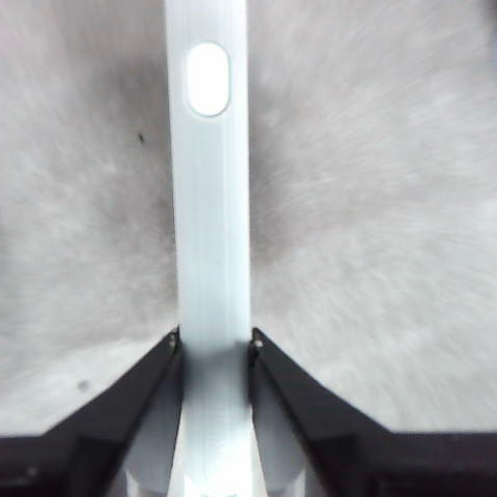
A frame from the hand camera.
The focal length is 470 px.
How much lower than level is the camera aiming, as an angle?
About 82 degrees
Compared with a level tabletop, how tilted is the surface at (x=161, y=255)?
About 0 degrees
